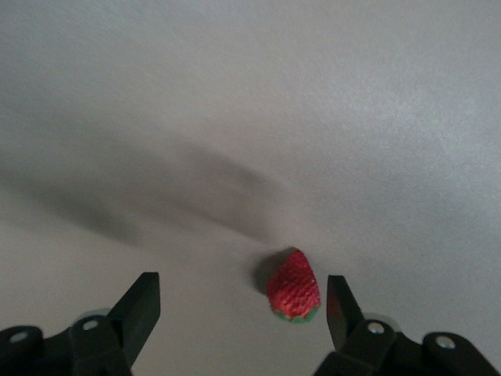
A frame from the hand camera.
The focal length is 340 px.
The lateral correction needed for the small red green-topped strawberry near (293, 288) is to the right.
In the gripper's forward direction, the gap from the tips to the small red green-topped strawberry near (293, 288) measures 1in.
